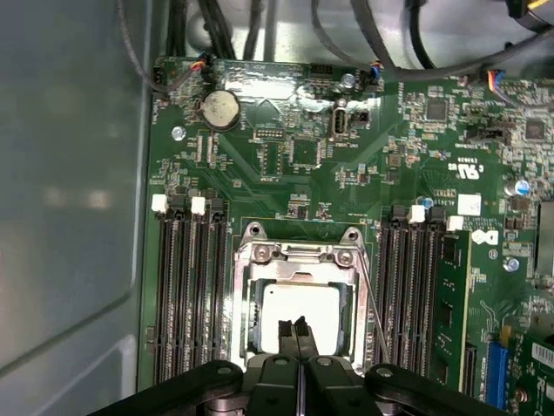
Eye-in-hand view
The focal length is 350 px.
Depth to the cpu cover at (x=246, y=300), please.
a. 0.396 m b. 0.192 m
b
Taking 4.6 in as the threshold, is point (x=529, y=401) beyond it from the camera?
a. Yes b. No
a
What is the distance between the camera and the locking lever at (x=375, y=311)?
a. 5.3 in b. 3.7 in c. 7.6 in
c
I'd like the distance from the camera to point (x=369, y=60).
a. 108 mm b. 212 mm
b
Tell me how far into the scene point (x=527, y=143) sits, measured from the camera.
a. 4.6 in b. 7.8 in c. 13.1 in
b
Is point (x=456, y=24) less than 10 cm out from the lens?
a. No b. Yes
a
